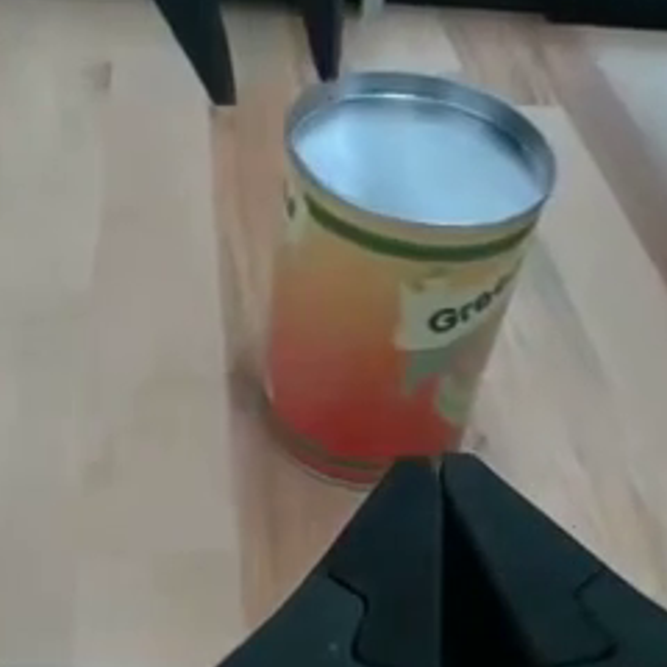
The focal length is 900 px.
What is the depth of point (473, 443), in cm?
29.0
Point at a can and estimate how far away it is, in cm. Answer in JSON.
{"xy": [423, 168], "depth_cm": 21.7}
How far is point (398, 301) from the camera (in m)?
0.22
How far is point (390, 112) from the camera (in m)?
0.23
